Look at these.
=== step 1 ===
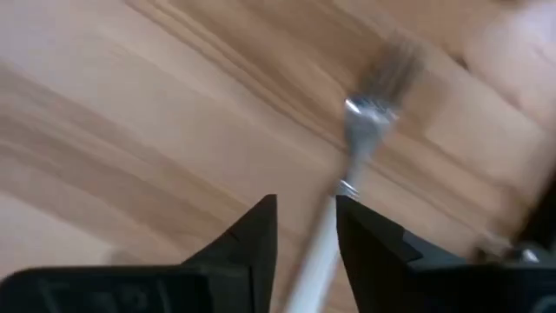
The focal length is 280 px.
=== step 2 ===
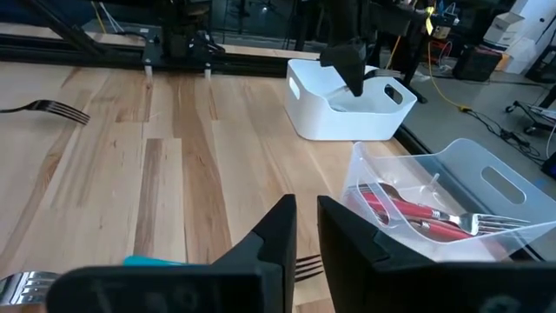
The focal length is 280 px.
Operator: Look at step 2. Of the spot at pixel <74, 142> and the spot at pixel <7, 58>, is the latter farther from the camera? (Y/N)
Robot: Y.
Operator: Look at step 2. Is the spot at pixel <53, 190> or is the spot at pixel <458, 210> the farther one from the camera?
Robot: The spot at pixel <458, 210>.
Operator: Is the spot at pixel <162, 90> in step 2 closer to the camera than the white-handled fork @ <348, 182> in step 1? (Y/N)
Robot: N.
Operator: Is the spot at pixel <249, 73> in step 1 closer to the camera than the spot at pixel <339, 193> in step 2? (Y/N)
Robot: Y.
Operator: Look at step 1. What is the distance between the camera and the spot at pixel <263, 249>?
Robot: About 7.0 cm.
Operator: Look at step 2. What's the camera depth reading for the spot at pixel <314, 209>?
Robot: About 33.7 cm.
